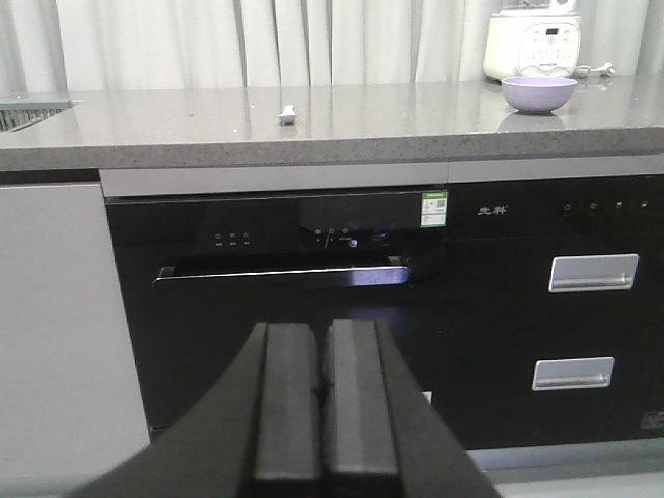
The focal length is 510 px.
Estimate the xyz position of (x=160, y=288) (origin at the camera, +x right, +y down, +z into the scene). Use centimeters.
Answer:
(-28.0, 11.0, 90.4)

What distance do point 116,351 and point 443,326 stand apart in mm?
630

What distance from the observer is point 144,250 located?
905 millimetres

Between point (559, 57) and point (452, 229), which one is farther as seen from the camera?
point (559, 57)

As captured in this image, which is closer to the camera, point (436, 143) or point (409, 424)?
point (409, 424)

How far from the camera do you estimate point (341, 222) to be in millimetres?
911

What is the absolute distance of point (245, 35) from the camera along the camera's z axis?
4.554ft

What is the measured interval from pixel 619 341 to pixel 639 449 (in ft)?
1.050

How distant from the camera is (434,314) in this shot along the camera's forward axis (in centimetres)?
99.9

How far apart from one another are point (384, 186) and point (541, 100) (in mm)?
337

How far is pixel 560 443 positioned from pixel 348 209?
2.456 feet

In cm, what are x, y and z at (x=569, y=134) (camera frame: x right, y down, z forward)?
(41.6, -15.4, 86.5)

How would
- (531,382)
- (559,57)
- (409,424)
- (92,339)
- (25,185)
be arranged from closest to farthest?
(409,424), (25,185), (92,339), (531,382), (559,57)

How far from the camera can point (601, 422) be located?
44.68 inches

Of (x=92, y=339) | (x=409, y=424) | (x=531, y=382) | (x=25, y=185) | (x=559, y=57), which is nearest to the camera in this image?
(x=409, y=424)

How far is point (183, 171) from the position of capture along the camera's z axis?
0.865m

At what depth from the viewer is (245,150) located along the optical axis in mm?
853

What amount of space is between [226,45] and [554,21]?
2.708ft

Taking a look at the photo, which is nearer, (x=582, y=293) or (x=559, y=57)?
(x=582, y=293)

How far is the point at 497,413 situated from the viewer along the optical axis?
1108 mm

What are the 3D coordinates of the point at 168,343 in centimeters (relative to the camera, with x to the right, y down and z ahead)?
(-28.7, 22.3, 97.8)

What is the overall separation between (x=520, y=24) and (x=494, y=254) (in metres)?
0.622

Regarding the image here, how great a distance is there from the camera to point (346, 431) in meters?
0.078
